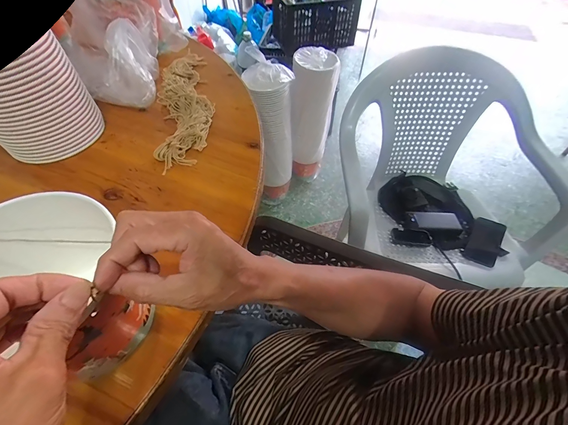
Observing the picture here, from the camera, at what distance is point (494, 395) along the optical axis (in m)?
0.20

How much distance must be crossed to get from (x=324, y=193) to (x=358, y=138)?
20.09 inches

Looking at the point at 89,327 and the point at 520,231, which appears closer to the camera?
the point at 89,327

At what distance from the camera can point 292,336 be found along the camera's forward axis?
0.45 meters

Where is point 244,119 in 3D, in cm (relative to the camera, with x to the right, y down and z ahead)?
(-7.9, -18.5, 56.8)

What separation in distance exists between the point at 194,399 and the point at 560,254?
158.8cm

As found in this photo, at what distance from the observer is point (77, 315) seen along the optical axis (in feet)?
0.60

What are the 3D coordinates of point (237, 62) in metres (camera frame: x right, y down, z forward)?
(-0.299, -0.966, 1.836)

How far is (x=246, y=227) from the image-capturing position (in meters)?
0.41

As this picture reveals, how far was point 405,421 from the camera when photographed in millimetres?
248

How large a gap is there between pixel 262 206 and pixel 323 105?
52.3 centimetres

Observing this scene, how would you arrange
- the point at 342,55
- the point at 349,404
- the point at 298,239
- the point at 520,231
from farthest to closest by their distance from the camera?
the point at 342,55 > the point at 520,231 > the point at 298,239 > the point at 349,404

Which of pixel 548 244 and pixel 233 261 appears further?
pixel 548 244

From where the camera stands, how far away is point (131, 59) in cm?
51.1

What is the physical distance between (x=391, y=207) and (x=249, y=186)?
58.5 centimetres

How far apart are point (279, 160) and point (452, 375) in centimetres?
98.8

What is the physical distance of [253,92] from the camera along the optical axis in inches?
37.17

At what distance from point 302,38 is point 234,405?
1616 mm

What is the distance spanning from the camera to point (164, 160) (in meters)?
0.48

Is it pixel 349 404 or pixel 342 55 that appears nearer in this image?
pixel 349 404

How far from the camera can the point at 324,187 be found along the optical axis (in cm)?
146.5

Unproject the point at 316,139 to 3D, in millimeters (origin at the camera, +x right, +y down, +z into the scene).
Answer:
(149, -332, 1298)

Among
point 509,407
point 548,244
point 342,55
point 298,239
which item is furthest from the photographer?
point 342,55
